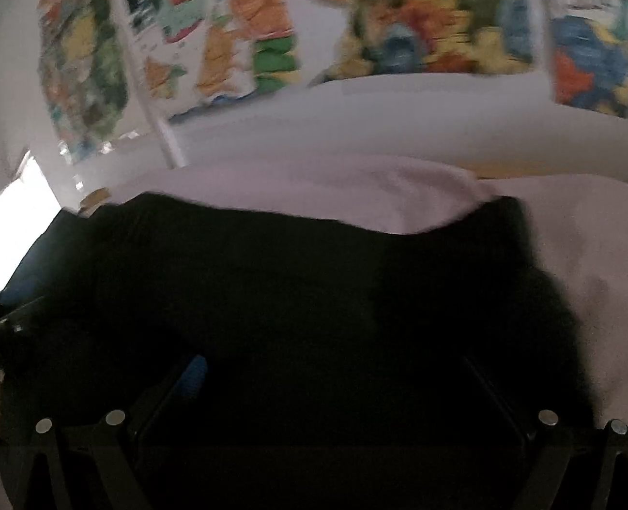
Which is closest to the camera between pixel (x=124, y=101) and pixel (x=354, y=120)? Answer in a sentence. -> Between pixel (x=124, y=101) and pixel (x=354, y=120), the one that comes first in depth is pixel (x=354, y=120).
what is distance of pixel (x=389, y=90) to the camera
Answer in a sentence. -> The estimated depth of pixel (x=389, y=90) from the camera is 11.0 in.
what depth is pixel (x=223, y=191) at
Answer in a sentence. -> From the viewpoint of this photo, pixel (x=223, y=191) is 12.6 in away.
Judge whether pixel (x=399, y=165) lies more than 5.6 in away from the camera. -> Yes
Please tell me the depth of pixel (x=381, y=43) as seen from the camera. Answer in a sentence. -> Pixel (x=381, y=43) lies at roughly 9.7 in from the camera.
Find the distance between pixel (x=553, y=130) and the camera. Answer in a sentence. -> From the lens, pixel (x=553, y=130) is about 8.6 in away.
